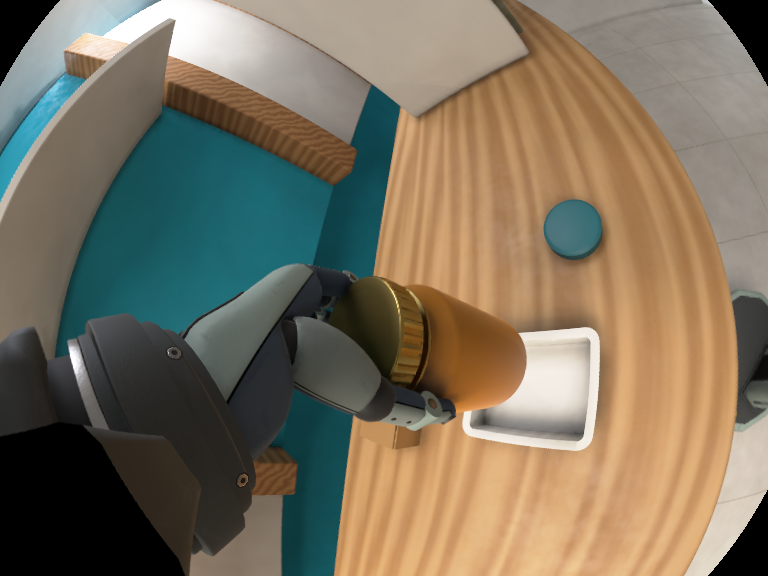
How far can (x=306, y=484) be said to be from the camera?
43.02 inches

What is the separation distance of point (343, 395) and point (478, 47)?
0.935 metres

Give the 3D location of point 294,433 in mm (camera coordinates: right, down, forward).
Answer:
(-453, 737, 1130)

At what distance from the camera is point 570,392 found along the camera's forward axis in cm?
28.6

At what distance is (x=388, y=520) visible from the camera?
0.422 metres

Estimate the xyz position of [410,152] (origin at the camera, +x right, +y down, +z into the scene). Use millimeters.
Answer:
(90, -463, 808)

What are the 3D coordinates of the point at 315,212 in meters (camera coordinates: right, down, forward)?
(-0.334, -0.368, 1.209)

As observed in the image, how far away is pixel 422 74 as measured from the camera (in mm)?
659

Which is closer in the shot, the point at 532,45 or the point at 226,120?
the point at 532,45

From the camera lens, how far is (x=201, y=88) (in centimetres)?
68.8

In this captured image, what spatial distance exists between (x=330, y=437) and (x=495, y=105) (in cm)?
162.1

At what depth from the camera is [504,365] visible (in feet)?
0.497

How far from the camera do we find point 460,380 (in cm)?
12.1

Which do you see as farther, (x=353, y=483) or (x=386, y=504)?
(x=353, y=483)

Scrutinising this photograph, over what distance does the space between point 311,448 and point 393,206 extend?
1240mm

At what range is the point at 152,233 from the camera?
0.693 meters

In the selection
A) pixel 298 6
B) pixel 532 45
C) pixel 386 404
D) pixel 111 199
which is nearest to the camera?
pixel 386 404

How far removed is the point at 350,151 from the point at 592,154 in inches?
44.48

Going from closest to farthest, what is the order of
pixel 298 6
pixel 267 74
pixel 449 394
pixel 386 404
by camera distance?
pixel 386 404
pixel 449 394
pixel 298 6
pixel 267 74

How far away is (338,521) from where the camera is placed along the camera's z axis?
1.140m

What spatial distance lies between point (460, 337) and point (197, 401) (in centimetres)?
11.1

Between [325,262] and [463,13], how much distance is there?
1.313 m
